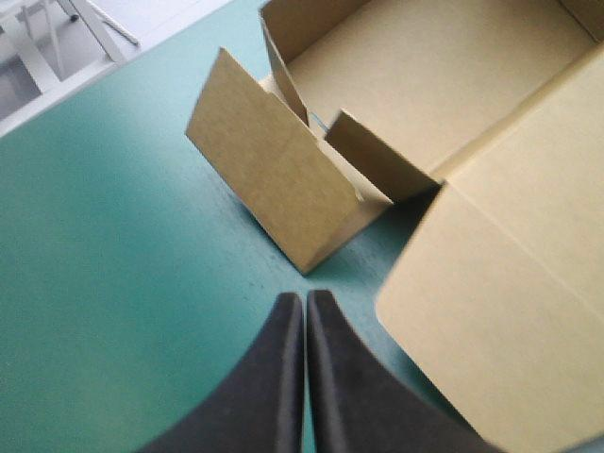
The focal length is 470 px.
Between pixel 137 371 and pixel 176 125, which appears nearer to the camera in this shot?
pixel 137 371

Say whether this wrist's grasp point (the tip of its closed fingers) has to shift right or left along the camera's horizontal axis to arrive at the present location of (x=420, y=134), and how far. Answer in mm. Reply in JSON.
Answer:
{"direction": "right", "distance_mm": 117}

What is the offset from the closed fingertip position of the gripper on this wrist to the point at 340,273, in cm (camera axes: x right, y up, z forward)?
(3.3, -2.7, 27.2)

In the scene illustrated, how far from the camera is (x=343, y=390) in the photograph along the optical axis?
0.243 ft

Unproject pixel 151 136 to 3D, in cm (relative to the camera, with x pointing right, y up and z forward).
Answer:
(-17.9, 8.2, 56.9)

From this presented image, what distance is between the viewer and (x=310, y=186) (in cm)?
36.2

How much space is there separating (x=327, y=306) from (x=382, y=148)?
0.256 m

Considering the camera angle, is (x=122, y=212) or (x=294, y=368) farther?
(x=122, y=212)

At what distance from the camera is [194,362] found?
0.379 metres

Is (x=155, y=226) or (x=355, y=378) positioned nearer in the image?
(x=355, y=378)

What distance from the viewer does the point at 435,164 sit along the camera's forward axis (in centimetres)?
42.8

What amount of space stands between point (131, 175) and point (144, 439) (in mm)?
289

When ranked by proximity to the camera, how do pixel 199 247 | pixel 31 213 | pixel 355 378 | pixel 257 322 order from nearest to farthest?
pixel 355 378
pixel 257 322
pixel 199 247
pixel 31 213

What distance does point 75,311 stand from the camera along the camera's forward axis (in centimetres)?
44.4

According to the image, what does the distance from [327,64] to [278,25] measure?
3.04 inches

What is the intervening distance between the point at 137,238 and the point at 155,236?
0.020m

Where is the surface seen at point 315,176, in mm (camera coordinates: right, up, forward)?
(13, 21, 357)

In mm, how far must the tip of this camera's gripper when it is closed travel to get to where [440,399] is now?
241

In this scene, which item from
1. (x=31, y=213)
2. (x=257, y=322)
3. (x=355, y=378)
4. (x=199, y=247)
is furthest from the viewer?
(x=31, y=213)

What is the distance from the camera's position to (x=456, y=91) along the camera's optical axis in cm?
47.3

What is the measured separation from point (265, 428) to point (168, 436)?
1.3cm

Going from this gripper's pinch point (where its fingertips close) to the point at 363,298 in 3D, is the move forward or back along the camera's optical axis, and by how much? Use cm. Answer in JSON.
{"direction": "forward", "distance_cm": 25.3}

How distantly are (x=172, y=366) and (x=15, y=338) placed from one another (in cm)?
17.4

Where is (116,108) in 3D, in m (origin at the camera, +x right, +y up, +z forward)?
(-0.241, 0.126, 0.622)

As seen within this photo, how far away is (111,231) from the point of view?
0.492 metres

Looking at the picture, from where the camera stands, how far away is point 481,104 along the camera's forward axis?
0.455m

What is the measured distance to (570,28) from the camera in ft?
1.559
